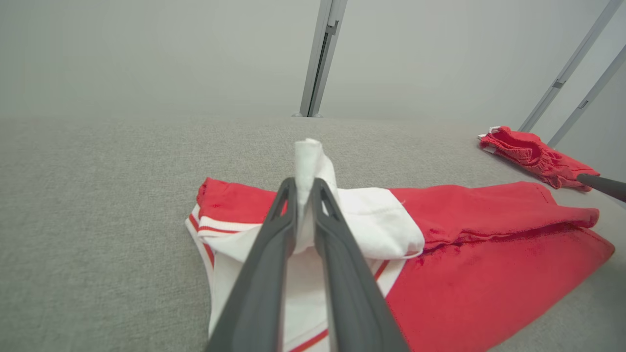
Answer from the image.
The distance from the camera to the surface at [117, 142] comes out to 270 millimetres.
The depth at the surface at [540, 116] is 1051 millimetres.
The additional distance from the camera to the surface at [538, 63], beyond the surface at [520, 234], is 653 millimetres.
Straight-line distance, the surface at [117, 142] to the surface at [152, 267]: 187 millimetres.
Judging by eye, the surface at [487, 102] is 946 millimetres from the camera.
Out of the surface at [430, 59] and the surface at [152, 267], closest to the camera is the surface at [152, 267].
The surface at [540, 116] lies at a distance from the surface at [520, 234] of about 1203 millimetres.
